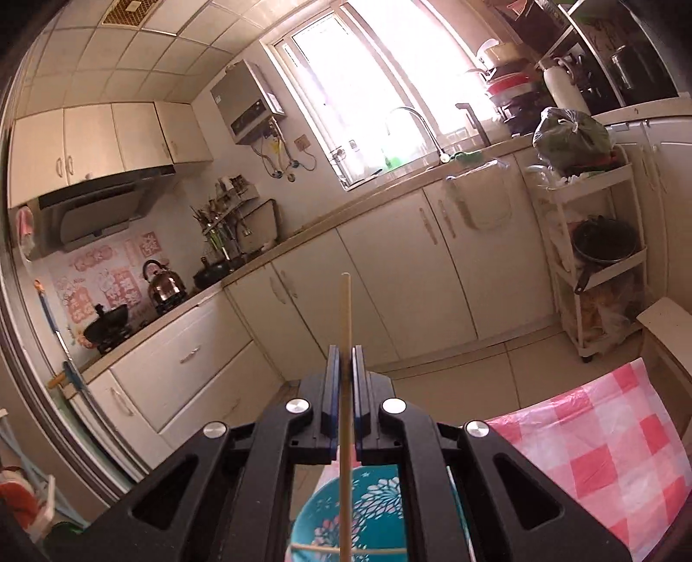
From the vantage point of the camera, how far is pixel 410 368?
1.205 meters

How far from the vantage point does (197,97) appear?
4.849ft

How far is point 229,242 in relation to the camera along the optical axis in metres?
1.722

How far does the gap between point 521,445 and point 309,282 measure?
1.035m

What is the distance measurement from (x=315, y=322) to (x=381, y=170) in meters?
0.935

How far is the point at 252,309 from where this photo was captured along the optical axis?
1.357 metres

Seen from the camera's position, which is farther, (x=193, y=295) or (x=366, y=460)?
(x=193, y=295)

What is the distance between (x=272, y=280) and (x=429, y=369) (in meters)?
0.842

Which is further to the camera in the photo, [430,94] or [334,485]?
[430,94]

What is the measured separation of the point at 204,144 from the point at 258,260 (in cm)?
123.6

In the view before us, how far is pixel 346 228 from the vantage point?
102.3cm

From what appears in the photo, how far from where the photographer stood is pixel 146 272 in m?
1.207

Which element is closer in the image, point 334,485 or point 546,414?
point 334,485

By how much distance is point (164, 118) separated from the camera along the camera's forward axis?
1275 mm

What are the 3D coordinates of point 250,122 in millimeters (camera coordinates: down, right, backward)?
(-1015, -587, -1314)

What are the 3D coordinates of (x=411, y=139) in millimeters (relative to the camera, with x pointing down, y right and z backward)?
(-845, 367, -1296)

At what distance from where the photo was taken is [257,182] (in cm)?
163.2

